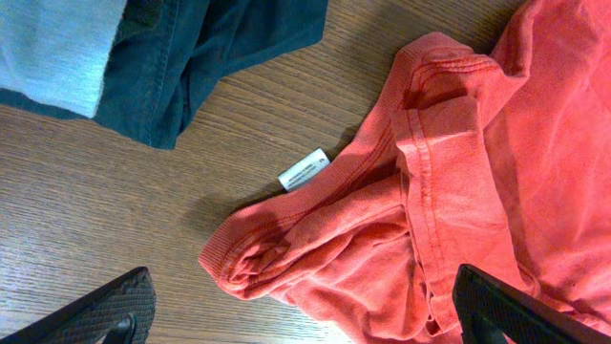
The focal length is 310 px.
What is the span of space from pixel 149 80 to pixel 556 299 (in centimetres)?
34.4

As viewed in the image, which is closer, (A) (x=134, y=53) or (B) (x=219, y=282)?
(A) (x=134, y=53)

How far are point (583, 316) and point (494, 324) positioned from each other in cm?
28.7

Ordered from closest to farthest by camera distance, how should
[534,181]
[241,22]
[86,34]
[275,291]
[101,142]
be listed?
[86,34], [241,22], [101,142], [275,291], [534,181]

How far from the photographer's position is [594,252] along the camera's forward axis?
25.0 centimetres

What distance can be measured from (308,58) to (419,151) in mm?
83

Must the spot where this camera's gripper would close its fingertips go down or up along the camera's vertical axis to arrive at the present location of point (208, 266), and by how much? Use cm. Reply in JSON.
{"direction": "down", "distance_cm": 2.4}

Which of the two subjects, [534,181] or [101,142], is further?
[534,181]

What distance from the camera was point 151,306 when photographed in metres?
0.09

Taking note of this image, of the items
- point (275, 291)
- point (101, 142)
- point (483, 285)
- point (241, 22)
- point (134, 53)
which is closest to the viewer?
point (483, 285)

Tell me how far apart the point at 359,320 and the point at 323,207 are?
0.09 m

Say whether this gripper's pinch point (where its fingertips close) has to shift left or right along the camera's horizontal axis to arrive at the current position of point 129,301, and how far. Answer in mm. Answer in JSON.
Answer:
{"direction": "left", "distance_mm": 47}

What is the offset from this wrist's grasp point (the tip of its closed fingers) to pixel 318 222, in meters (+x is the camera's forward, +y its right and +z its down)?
(0.090, 0.007, -0.004)

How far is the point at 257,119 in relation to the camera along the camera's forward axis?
18.5 centimetres

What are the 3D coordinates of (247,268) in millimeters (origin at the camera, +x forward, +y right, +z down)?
(190, -37, 58)

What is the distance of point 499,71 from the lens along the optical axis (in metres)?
0.17

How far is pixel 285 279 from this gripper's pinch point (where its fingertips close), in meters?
0.10

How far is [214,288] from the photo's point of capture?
0.21m

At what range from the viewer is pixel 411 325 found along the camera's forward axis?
216 millimetres

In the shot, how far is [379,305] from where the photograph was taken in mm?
214

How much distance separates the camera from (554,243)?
9.51 inches

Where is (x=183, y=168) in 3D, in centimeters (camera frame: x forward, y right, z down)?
(18.5, -7.4, -0.3)

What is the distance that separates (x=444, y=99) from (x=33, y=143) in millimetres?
223

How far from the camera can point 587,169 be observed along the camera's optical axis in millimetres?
229

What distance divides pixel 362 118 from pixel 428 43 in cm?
5.8

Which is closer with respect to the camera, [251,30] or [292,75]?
[251,30]

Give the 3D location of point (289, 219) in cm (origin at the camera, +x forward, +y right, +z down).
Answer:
(19.6, -1.1, 2.9)
